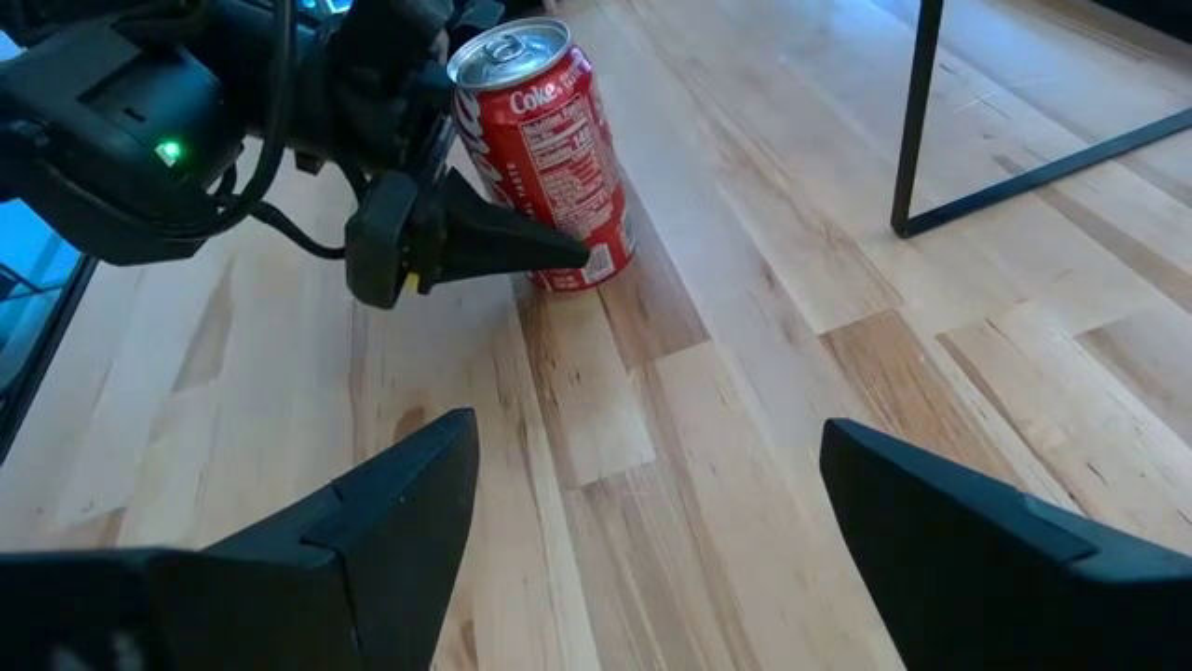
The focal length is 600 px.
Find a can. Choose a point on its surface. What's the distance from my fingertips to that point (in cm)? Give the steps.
Where the fingertips would meet: at (663, 439), depth ≈ 10.9 cm
Can: at (542, 153), depth ≈ 26.2 cm
Ahead = object depth - fingertip depth = 26.2 - 10.9 = 15.3 cm
Right of the fingertips ≈ -3.7 cm
Down from the fingertips ≈ -9.8 cm
Distance = sqrt(ahead^2 + right^2 + down^2) = sqrt(15.3^2 + (-3.7)^2 + (-9.8)^2) = 18.5 cm
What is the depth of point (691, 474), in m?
0.250
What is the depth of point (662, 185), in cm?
37.1
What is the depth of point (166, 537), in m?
0.290
